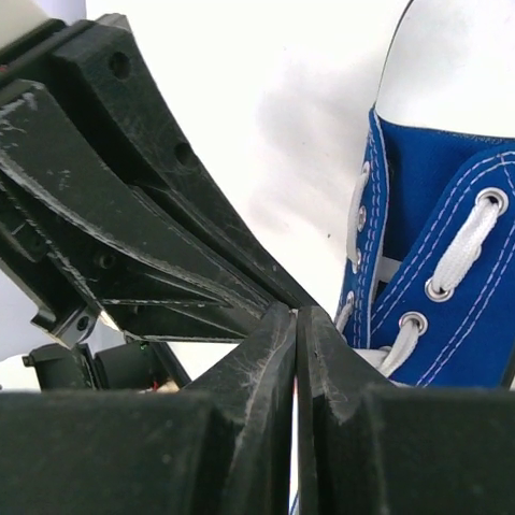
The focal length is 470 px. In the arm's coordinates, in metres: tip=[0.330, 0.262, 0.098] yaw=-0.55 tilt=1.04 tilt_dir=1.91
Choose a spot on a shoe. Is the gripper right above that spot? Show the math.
Shoe: at (484, 209)
Spot straight below the gripper: (385, 286)
Offset right in the image ≈ 0.030 m
Offset up in the image ≈ 0.033 m
Image right, in the arm's axes = (cos(yaw), sin(yaw)) = (cos(-0.55), sin(-0.55)) = (0.853, -0.523)
Image up, in the arm's axes = (-sin(yaw), cos(yaw)) = (0.523, 0.853)
Move = offset right × image right + offset up × image up = 0.030 × (0.853, -0.523) + 0.033 × (0.523, 0.853) = (0.043, 0.012) m
Target = tip + move = (0.330, 0.262) + (0.043, 0.012) = (0.373, 0.274) m
Length of the move = √(0.043² + 0.012²) = 0.045 m
Lined up (within 0.02 m)? 0.045 ≥ 0.02, so no
